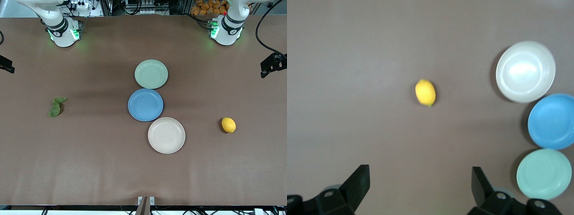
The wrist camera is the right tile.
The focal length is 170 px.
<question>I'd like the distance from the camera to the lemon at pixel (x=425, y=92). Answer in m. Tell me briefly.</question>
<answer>Roughly 0.556 m.</answer>
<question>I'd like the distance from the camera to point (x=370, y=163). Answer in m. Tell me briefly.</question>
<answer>Roughly 0.657 m.</answer>
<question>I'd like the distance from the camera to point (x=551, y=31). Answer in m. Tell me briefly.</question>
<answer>Roughly 0.582 m.</answer>
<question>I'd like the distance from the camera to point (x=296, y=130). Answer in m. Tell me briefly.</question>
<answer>Roughly 0.642 m.</answer>
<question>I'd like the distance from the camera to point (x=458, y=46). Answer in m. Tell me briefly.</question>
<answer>Roughly 0.593 m.</answer>
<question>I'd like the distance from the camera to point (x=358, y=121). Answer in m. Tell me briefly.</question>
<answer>Roughly 0.634 m.</answer>
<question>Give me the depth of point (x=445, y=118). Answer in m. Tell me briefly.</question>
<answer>About 0.629 m.</answer>
